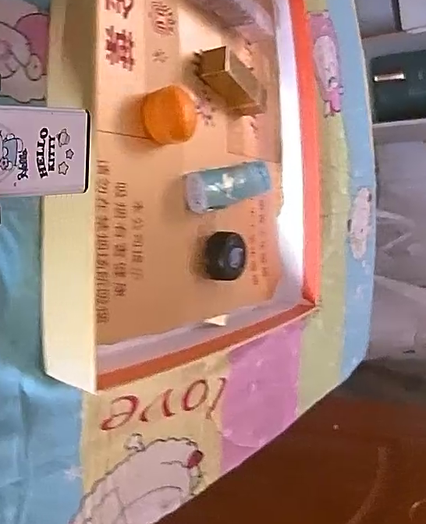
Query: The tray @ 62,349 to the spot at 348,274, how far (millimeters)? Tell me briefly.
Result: I get 419 mm.
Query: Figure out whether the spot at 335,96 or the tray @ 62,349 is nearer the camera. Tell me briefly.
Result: It looks like the tray @ 62,349 is nearer.
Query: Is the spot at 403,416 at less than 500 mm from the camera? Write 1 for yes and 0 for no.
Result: 0
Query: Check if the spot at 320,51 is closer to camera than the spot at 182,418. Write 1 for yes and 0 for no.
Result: 0
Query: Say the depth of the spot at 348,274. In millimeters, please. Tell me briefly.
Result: Roughly 546 mm.
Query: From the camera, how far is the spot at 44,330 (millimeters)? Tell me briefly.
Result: I'd say 194 mm.
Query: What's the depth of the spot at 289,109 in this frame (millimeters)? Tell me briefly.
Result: The depth is 363 mm.
